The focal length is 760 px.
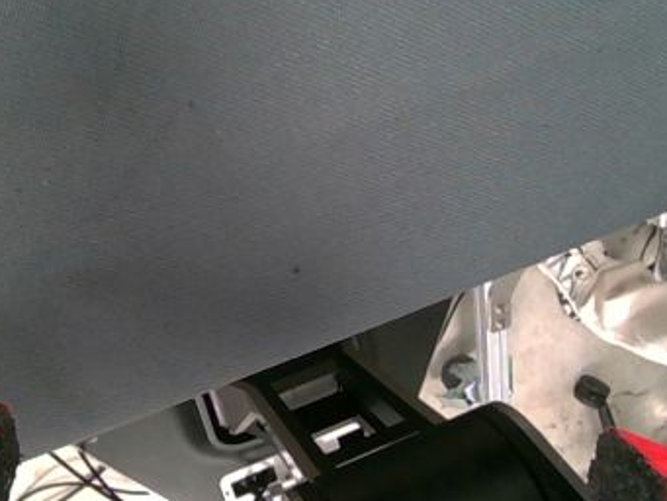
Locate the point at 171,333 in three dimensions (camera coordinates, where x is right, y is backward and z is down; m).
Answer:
(-0.043, -0.197, 0.022)

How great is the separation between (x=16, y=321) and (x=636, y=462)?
14.2 centimetres

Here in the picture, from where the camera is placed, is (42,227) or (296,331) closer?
(42,227)

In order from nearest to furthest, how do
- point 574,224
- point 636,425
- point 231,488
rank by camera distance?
point 574,224 → point 231,488 → point 636,425

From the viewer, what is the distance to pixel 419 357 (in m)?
1.026

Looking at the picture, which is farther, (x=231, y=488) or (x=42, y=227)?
(x=231, y=488)

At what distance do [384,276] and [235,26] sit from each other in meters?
0.082

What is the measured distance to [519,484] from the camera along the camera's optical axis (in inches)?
19.51

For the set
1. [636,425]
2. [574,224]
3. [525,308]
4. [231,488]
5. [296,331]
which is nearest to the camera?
[296,331]

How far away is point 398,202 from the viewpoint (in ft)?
0.686

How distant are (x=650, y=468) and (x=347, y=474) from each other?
440 millimetres

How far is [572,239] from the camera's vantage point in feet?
0.785

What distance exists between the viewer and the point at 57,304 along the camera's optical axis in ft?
0.592

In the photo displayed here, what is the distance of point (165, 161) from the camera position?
7.00 inches

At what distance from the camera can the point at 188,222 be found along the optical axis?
18.6cm

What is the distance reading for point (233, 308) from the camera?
20.1 cm

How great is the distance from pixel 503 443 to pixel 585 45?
0.355 m

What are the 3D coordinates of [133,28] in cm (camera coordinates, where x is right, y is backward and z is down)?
(-4.4, -16.3, -4.9)

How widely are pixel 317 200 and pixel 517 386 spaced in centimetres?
143.8

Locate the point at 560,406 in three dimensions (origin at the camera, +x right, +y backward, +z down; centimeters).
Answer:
(46.3, -163.6, 32.3)

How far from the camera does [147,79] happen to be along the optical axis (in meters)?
0.168

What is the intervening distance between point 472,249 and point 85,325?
111 millimetres

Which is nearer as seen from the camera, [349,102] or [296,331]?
[349,102]
